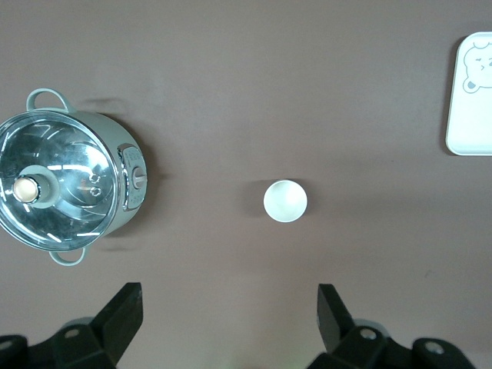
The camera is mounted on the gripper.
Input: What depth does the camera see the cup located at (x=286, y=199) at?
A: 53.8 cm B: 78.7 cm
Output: A
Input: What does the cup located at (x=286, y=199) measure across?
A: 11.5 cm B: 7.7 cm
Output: B
